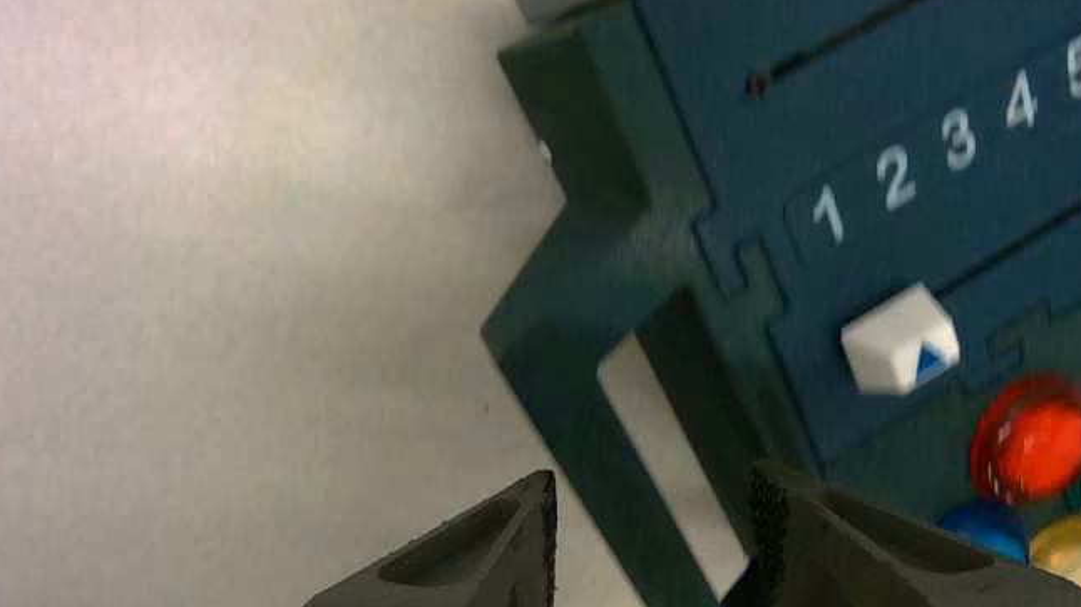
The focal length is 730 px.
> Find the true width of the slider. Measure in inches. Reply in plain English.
0.8 inches or so.
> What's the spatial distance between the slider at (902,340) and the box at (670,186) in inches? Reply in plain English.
Around 2.1 inches, point to point.
